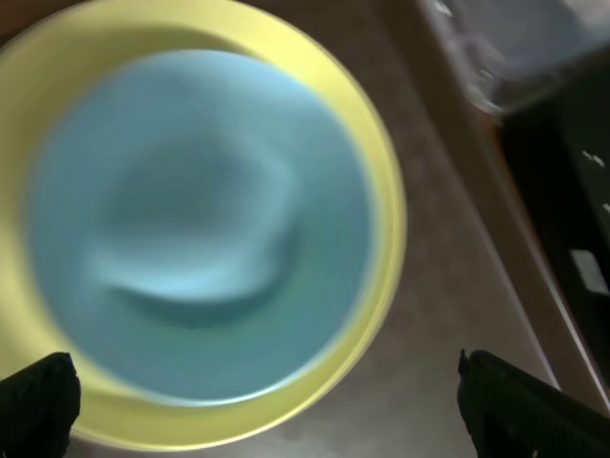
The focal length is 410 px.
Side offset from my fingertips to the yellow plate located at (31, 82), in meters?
For the yellow plate located at (31, 82): 0.092 m to the left.

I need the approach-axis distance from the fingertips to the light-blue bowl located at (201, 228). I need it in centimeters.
Around 9.4 cm to go.

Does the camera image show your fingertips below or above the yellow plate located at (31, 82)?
In the camera image, the fingertips are below the yellow plate located at (31, 82).

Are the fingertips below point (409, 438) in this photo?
No.

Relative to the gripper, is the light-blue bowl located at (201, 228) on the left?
Yes

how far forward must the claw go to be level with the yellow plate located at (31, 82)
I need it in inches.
Roughly 4.0 in ahead of the tips.

